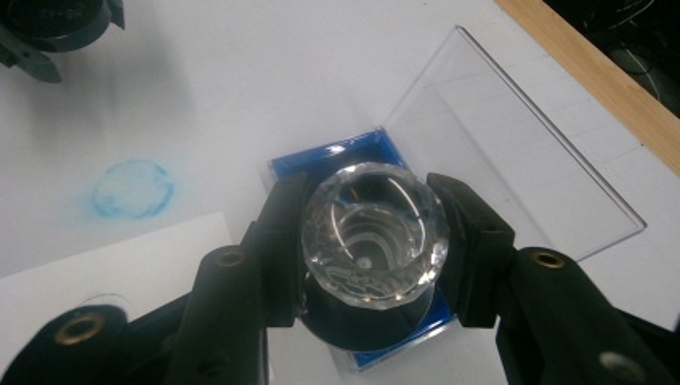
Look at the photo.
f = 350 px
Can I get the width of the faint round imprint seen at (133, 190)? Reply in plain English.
Side to side, the width of the faint round imprint seen at (133, 190) is about 48 millimeters.
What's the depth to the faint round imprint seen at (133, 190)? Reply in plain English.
Measured from the camera, the faint round imprint seen at (133, 190) is 223 millimeters away.
